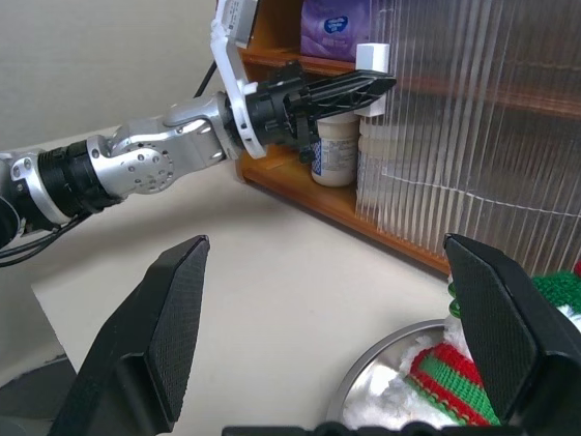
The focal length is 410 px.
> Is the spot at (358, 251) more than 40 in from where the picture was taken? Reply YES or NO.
NO
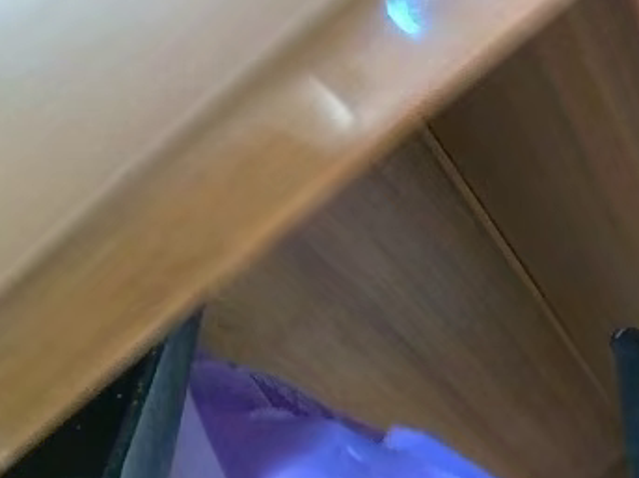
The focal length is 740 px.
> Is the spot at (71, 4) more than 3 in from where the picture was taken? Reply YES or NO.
YES
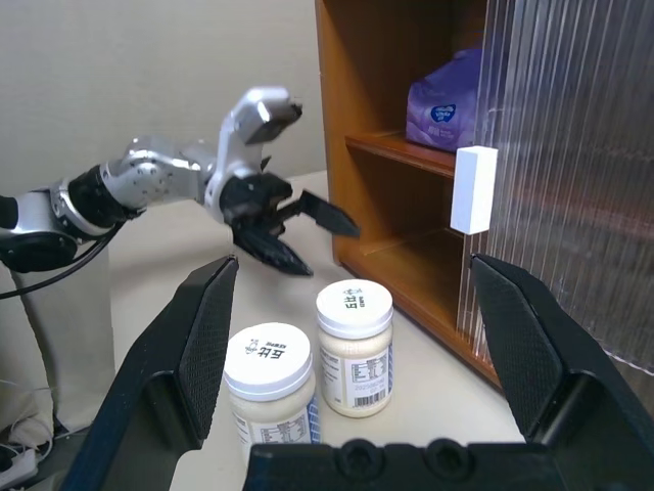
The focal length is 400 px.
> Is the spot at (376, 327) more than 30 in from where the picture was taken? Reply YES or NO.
NO
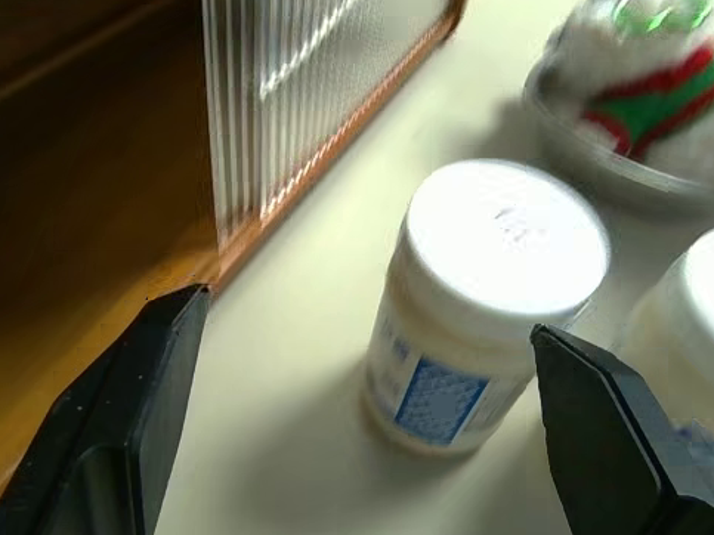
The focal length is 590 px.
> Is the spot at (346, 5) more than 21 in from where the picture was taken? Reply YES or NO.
NO
